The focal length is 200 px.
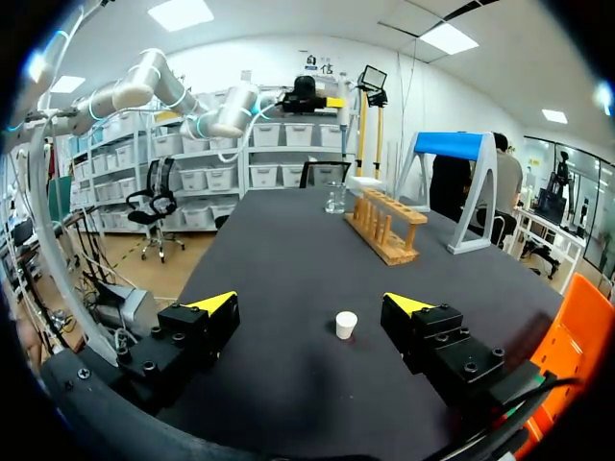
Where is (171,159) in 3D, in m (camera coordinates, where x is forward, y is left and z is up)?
(1.531, 1.338, 0.624)

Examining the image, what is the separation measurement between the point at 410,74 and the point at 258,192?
9.809ft

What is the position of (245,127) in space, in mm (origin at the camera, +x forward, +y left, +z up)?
(517, 191, 283)

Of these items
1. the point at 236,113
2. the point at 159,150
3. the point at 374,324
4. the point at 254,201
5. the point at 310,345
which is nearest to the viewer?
the point at 310,345

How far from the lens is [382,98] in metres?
1.779

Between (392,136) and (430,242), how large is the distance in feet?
8.345

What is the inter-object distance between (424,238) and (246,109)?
57.8 centimetres

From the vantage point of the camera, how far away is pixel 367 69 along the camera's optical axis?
4.701 ft

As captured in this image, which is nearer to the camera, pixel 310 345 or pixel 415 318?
pixel 415 318

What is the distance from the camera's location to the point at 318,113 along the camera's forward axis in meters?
2.116

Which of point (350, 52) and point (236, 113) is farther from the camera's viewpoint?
point (350, 52)

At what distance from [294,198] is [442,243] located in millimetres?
523

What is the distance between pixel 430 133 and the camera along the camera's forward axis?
47.2 cm

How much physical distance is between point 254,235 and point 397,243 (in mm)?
298

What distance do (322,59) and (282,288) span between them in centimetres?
282.4

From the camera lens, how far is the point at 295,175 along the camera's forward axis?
1.962 meters

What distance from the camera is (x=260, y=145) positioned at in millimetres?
1868

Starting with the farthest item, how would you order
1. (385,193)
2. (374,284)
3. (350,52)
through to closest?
(350,52)
(385,193)
(374,284)

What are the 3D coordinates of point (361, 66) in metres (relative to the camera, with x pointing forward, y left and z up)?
(2.056, -0.676, 2.133)

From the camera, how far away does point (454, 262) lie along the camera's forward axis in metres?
0.319

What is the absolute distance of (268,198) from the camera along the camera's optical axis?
73.4 centimetres

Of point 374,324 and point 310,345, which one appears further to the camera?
point 374,324

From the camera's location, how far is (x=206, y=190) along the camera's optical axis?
190.3cm
